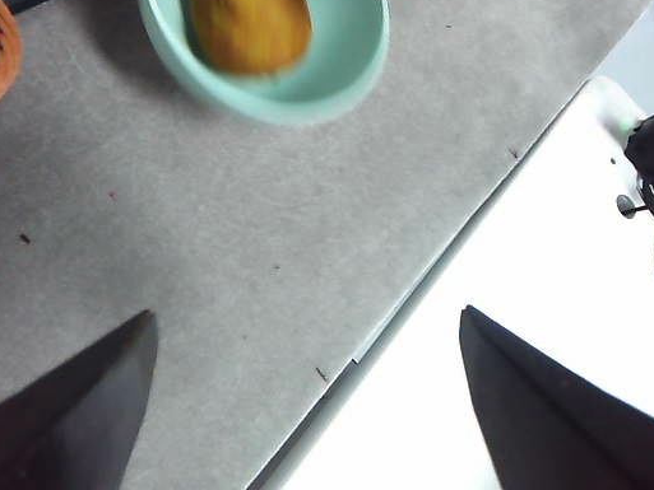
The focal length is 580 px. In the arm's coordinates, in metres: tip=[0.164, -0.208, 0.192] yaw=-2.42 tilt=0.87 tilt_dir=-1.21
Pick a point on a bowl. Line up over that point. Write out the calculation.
Bowl: at (352, 5)
Where the gripper would land: (171, 400)
Error right in the image ≈ 0.071 m
Error up in the image ≈ 0.208 m
Image right, in the arm's axes = (cos(yaw), sin(yaw)) = (cos(-2.42), sin(-2.42)) = (-0.751, -0.661)
Image up, in the arm's axes = (-sin(yaw), cos(yaw)) = (0.661, -0.751)
Move = error right * image right + error up * image up = 0.071 * (-0.751, -0.661) + 0.208 * (0.661, -0.751) = (0.084, -0.203) m
New position = tip + move = (0.164, -0.208) + (0.084, -0.203) = (0.248, -0.411) m
Distance to move = sqrt(0.084^2 + (-0.203)^2) = 0.220 m
Lined up before moving (within 0.02 m)? 0.220 >= 0.02, so no
